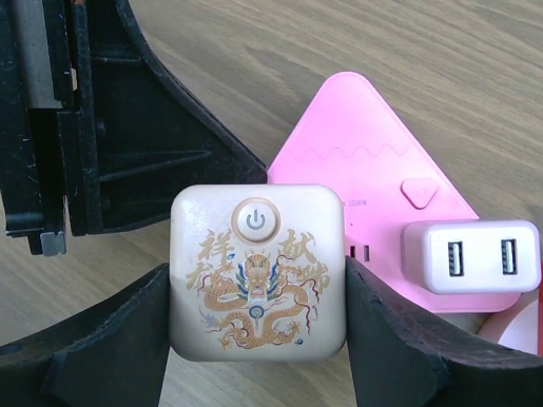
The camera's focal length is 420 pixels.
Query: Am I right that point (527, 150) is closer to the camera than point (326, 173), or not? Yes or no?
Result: no
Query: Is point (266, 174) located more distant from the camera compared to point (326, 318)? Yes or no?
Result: yes
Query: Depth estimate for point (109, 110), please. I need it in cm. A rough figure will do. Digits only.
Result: 14
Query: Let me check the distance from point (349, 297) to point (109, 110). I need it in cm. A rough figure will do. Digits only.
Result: 10
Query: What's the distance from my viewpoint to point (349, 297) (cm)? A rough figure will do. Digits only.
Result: 13
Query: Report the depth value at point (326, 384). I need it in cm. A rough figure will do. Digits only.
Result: 21
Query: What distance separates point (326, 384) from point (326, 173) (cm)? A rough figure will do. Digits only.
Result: 11
